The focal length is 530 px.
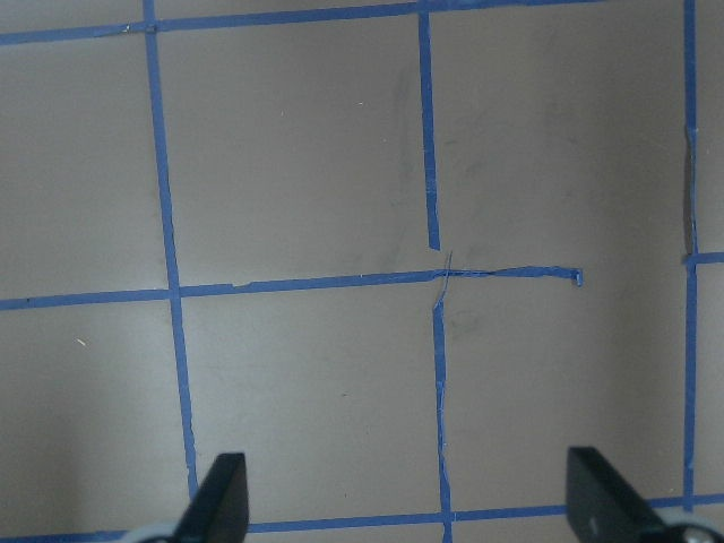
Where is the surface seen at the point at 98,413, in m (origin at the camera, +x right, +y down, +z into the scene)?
(-0.254, 0.134, 0.503)

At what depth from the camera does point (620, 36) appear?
46.4cm

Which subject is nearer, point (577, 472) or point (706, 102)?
point (577, 472)

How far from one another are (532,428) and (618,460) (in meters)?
0.09

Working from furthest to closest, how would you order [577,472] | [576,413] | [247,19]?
1. [576,413]
2. [247,19]
3. [577,472]

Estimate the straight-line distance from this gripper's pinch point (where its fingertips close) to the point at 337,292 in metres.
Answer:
0.33

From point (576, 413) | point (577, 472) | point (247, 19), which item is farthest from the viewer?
point (576, 413)

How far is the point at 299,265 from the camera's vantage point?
1.599ft

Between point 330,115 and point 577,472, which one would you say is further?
point 330,115

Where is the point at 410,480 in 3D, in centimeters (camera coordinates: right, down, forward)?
(4.5, 20.1, 51.1)

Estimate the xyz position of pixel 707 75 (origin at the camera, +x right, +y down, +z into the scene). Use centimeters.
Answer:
(30.8, -17.8, 46.7)

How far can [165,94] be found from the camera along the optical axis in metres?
0.47

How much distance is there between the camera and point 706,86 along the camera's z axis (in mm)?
468

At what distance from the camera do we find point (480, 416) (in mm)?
504

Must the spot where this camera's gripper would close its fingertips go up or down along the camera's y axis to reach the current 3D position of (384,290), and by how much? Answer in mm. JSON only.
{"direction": "up", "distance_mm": 42}

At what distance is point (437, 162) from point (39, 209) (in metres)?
0.37

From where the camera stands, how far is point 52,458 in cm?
50.9

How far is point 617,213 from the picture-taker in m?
0.48

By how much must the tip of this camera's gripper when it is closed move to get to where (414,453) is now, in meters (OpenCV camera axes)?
(0.037, 0.116, 0.347)

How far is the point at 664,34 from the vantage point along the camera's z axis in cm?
46.3

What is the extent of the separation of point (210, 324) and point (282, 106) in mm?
211

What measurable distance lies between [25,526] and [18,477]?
51mm

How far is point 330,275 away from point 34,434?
32.8 centimetres

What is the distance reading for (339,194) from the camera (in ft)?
1.57

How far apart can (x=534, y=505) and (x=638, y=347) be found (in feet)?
0.60

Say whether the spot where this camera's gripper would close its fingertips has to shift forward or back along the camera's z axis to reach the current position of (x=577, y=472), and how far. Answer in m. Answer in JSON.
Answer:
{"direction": "back", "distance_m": 0.022}
